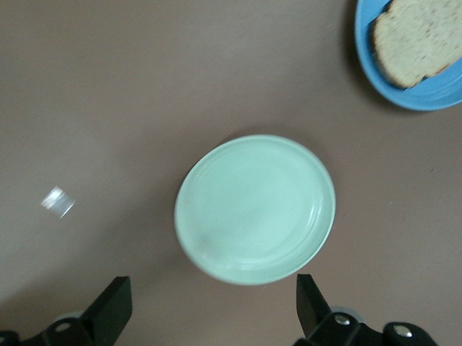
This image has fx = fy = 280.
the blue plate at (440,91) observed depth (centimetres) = 33.5
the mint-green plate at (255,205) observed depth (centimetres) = 36.2
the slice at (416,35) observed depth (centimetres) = 30.9
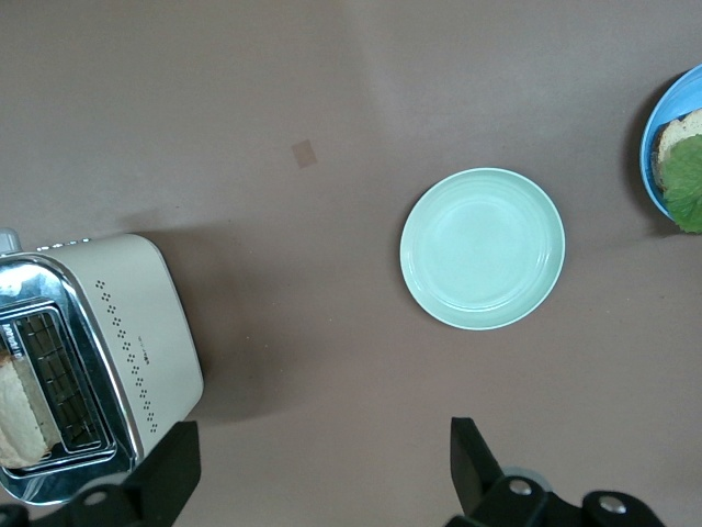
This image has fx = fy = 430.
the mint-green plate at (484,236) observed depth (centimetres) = 52.6
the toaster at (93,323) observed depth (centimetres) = 38.8
